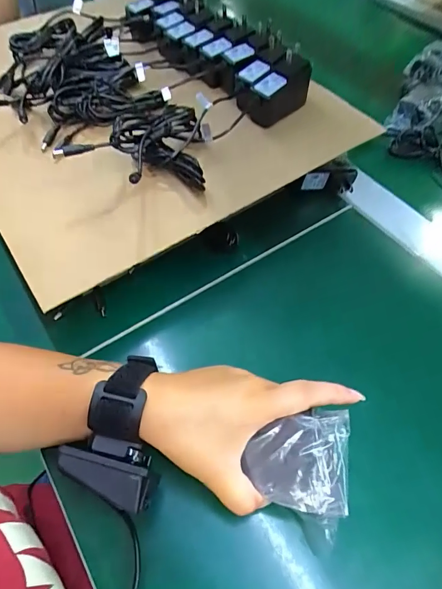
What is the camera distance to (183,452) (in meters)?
0.24

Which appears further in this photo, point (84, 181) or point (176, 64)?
point (176, 64)

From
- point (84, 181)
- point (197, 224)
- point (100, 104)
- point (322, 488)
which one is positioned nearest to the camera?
point (322, 488)

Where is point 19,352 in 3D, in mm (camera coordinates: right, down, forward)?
(-153, 45, 285)

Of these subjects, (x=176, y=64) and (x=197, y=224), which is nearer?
(x=197, y=224)

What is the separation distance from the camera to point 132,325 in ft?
1.19

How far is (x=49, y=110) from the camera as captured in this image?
16.48 inches

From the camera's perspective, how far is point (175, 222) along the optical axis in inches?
13.42

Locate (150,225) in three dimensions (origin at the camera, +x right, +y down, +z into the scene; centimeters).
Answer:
(-6.4, -6.1, 34.3)

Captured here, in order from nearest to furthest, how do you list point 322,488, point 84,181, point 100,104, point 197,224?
point 322,488, point 197,224, point 84,181, point 100,104

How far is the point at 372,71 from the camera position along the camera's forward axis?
1.11m

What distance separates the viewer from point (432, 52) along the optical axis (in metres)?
0.56

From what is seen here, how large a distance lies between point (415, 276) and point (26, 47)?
0.55 metres

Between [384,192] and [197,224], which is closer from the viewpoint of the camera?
[197,224]

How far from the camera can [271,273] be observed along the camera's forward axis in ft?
1.38

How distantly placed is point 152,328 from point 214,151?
0.608 feet

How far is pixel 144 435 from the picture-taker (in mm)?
241

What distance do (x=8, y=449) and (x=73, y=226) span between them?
0.632 ft

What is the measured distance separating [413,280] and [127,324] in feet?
1.02

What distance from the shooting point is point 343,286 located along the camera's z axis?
0.44 metres

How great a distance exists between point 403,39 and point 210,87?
0.90m

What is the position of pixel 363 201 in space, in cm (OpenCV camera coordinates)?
(16.1, -10.5, 44.3)
